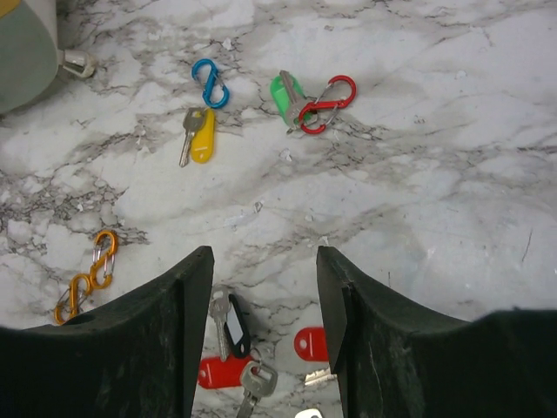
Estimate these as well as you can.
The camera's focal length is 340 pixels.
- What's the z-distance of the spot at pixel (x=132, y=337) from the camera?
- approx. 0.066 meters
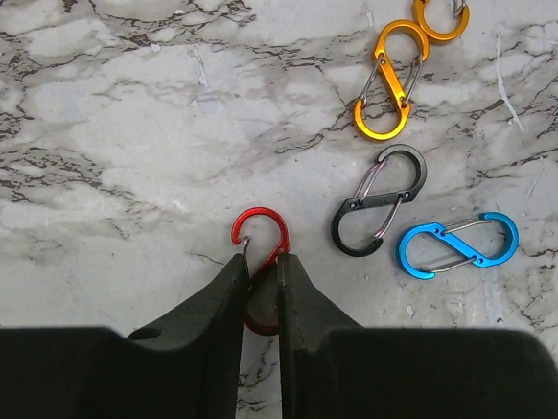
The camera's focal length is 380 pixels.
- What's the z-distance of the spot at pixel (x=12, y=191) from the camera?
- approx. 0.149 meters
